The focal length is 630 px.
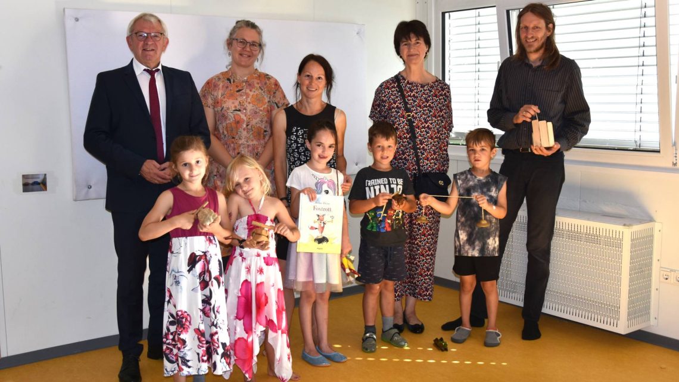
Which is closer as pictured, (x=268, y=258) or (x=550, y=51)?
(x=268, y=258)

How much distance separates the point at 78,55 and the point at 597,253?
3246 millimetres

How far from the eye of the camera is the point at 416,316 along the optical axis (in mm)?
4055

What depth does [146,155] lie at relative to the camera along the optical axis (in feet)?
10.6

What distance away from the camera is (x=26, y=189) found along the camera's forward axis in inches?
137

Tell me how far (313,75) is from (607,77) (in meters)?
2.00

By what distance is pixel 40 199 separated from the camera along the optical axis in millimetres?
3535

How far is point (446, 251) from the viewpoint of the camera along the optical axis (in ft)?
16.7

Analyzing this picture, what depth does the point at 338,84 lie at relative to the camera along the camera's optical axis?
4.62 m

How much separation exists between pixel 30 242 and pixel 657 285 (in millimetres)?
3676

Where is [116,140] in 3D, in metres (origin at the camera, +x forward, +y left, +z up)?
(3.24, 1.14, 0.26)

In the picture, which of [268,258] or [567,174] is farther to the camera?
[567,174]

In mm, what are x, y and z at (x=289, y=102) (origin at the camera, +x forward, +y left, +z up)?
(3906, 311, 548)

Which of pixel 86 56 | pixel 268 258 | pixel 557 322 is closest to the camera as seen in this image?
pixel 268 258

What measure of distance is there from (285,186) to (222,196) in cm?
55

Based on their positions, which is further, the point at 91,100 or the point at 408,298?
the point at 408,298

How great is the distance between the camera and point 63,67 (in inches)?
139

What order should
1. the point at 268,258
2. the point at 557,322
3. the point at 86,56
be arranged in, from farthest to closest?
the point at 557,322 → the point at 86,56 → the point at 268,258

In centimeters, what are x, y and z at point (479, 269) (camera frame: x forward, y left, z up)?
(369, -82, -46)

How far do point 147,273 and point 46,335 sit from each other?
0.66 m

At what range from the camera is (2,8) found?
3314 mm

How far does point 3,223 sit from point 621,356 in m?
3.54

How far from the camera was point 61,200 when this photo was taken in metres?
3.61
